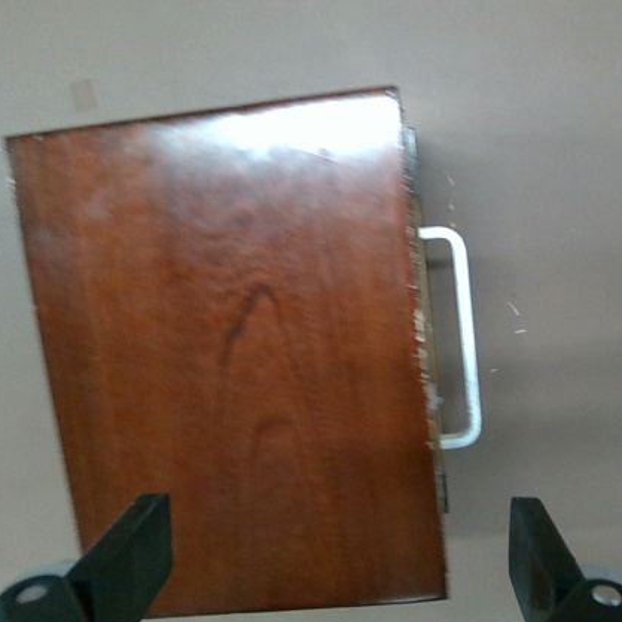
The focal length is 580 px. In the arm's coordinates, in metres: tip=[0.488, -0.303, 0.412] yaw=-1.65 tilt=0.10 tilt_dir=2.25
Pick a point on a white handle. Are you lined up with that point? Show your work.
White handle: at (465, 438)
Where the gripper would land: (386, 338)
Error right in the image ≈ 0.066 m
Error up in the image ≈ -0.147 m
Image right, in the arm's axes = (cos(yaw), sin(yaw)) = (cos(-1.65), sin(-1.65)) = (-0.079, -0.997)
Image up, in the arm's axes = (-sin(yaw), cos(yaw)) = (0.997, -0.079)
Move = error right · image right + error up · image up = 0.066 · (-0.079, -0.997) + (-0.147) · (0.997, -0.079) = (-0.152, -0.054) m
New position = tip + move = (0.488, -0.303) + (-0.152, -0.054) = (0.336, -0.357) m
Length of the move = √((-0.152)² + (-0.054)²) = 0.161 m
Lined up (within 0.02 m)? 0.161 ≥ 0.02, so no
